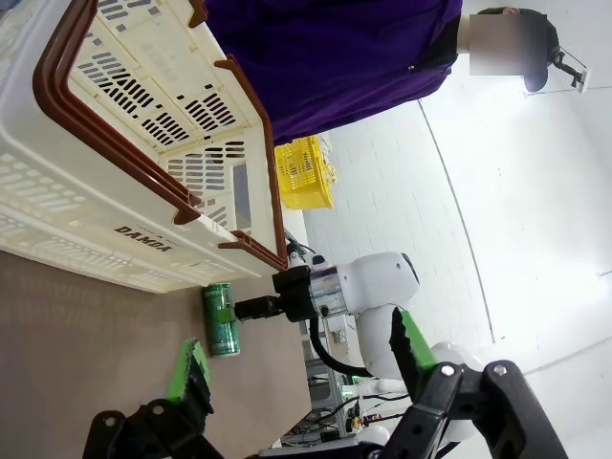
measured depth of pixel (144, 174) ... 175 millimetres
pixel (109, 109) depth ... 393 millimetres
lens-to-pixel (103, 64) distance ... 335 millimetres
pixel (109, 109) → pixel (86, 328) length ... 292 millimetres
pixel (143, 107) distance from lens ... 434 millimetres
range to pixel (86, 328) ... 311 millimetres
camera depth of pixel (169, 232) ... 251 millimetres
